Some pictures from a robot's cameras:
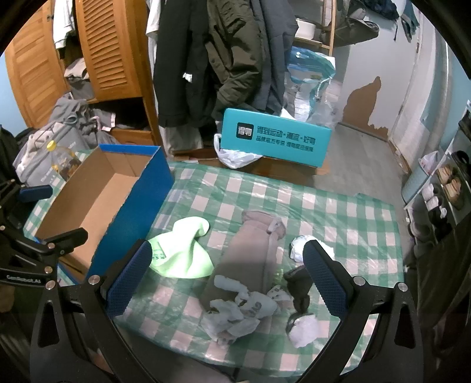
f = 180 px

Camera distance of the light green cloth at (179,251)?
29 cm
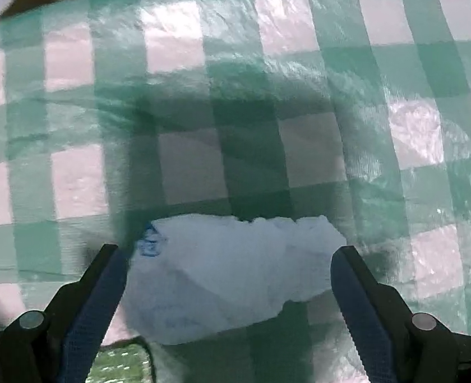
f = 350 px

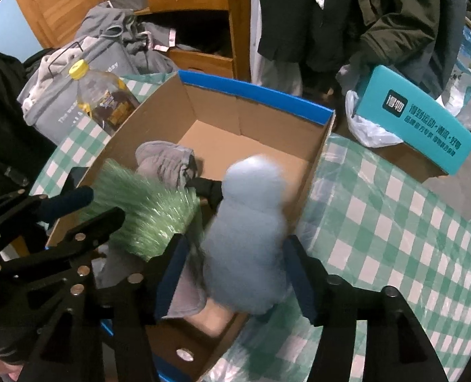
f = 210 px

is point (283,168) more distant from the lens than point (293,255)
yes
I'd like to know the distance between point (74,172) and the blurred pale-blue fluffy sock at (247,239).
41 cm
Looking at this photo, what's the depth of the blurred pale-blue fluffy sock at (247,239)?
14 cm
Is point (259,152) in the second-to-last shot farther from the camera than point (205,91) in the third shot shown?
no
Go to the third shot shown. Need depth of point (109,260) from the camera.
17 cm
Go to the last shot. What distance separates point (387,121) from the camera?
35 cm
